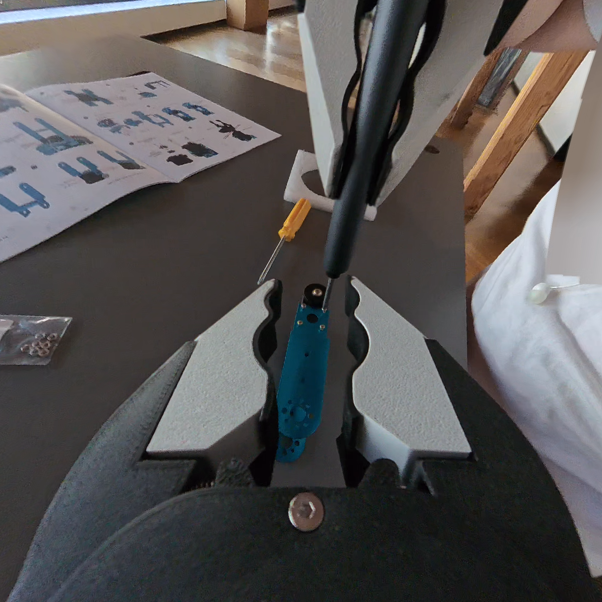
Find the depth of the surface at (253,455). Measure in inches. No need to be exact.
Approx. 3 inches
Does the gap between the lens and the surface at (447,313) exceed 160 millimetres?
Yes
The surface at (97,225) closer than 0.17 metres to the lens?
No
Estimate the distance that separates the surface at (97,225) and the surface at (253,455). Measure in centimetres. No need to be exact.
Approx. 31 centimetres
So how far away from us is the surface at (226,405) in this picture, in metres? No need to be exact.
Approx. 0.07 metres
